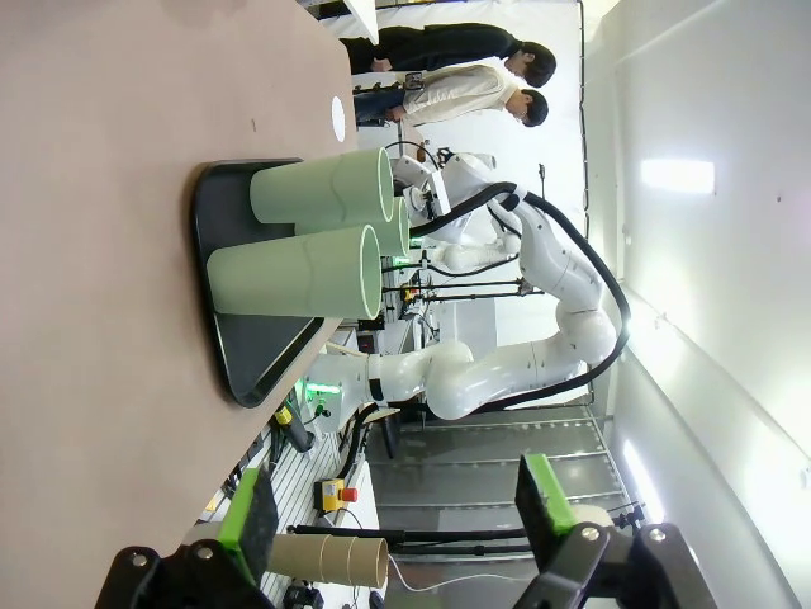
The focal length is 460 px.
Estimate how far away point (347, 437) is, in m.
1.295
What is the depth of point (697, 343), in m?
2.633
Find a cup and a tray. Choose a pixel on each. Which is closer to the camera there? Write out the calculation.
Cup: pixel (322, 273), depth ≈ 37.8 cm
Tray: pixel (257, 348), depth ≈ 51.5 cm
Comparison: 37.8 < 51.5
Closer: cup
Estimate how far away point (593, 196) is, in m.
3.925
